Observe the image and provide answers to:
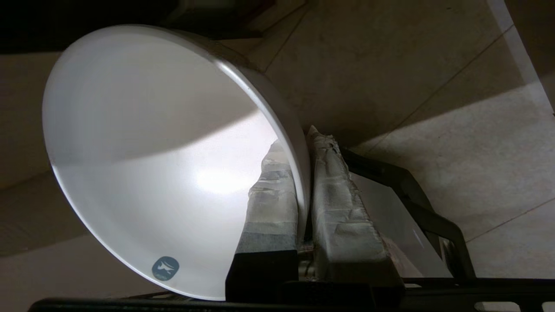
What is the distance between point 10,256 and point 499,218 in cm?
132.7

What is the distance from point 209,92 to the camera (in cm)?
12.1

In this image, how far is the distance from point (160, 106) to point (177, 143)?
2.0 cm

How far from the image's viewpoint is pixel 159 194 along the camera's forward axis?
0.462 feet

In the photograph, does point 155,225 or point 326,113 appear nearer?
point 155,225

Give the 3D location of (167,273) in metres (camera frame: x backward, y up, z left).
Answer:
(-0.133, -0.056, 0.054)

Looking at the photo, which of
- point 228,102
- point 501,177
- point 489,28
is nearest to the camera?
point 228,102

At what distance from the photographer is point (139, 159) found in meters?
0.14

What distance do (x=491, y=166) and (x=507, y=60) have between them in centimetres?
22.1

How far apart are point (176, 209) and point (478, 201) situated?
0.72 metres

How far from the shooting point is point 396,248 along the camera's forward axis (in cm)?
48.7

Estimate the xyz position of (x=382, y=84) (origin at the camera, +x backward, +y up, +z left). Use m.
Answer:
(-0.619, 0.162, -0.229)

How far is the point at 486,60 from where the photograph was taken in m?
0.53

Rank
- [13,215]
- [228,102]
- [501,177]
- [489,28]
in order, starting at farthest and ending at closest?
[13,215] > [501,177] > [489,28] > [228,102]

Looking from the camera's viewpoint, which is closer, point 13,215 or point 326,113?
point 326,113

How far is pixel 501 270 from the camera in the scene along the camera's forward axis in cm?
68.4

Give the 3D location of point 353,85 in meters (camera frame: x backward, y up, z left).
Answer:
(-0.643, 0.167, -0.169)

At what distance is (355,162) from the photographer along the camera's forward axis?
49.3 centimetres

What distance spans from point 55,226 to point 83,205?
1052mm

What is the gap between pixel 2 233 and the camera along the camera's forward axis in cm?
81.4

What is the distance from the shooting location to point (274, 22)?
0.60 m

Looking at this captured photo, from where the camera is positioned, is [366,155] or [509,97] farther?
[366,155]

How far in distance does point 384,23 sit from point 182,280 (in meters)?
0.61
